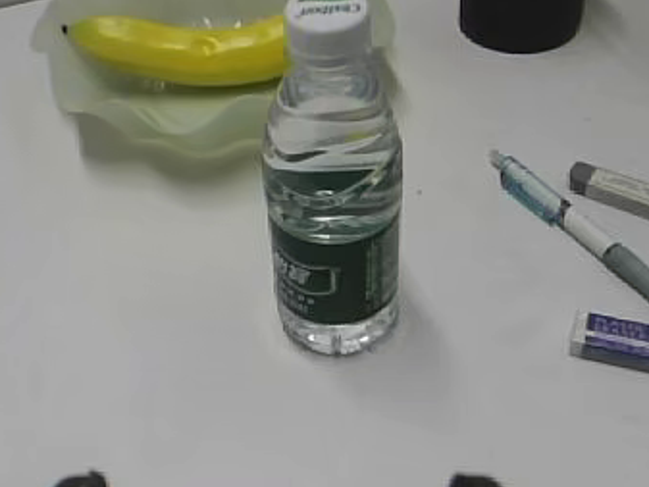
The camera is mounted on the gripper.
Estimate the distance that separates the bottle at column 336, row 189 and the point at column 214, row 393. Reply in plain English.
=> 4.9in
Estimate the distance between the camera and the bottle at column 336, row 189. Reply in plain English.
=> I'd estimate 14.2in.
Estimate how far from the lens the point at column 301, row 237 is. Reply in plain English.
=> Somewhere near 14.9in.
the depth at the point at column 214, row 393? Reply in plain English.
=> The depth is 16.8in.
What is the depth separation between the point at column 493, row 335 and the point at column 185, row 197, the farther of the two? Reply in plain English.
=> It's 3.1in deeper.
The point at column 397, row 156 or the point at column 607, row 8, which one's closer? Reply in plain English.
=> The closer one is the point at column 397, row 156.
